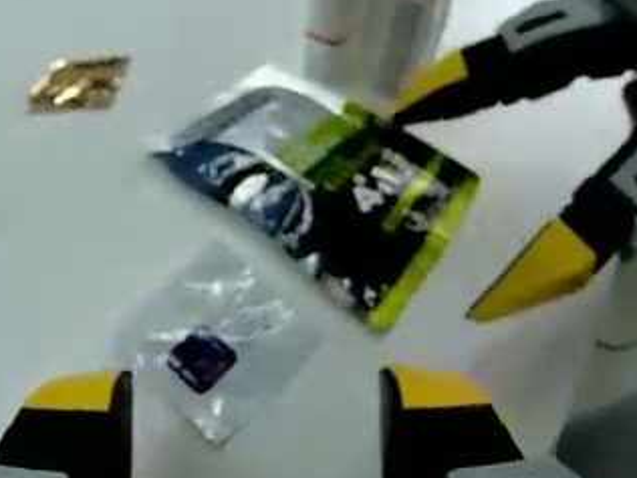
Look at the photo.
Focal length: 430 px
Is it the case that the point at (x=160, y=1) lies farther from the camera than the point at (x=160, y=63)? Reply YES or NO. YES
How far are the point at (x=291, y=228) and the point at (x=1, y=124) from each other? My estimate is 20.4 centimetres.
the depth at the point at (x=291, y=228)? About 19.9 centimetres from the camera.
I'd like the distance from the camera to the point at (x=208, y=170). Its depth is about 21.2 centimetres.
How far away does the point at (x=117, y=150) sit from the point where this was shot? The depth is 21.6 centimetres.
